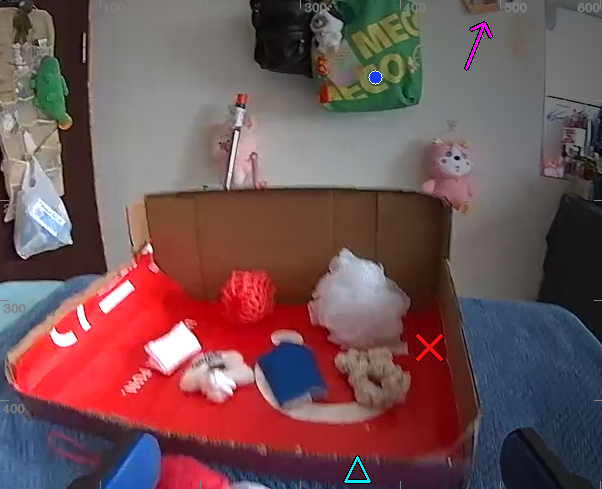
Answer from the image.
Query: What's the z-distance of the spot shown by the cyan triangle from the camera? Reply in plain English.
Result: The distance between the lens and the spot shown by the cyan triangle is 8.3 in.
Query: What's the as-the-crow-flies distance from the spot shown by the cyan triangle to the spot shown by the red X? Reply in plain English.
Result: The vector from the spot shown by the cyan triangle to the spot shown by the red X has a length of 7.3 in.
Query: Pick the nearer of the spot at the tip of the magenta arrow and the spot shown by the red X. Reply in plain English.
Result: Depth-wise, of the spot at the tip of the magenta arrow and the spot shown by the red X, the nearer is the spot shown by the red X.
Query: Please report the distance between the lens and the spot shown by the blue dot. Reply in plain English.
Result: Seen from the camera, the spot shown by the blue dot lies at a depth of 46.1 in.
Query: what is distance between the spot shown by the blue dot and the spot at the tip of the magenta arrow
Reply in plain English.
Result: The distance from the spot shown by the blue dot to the spot at the tip of the magenta arrow is 18.4 in.
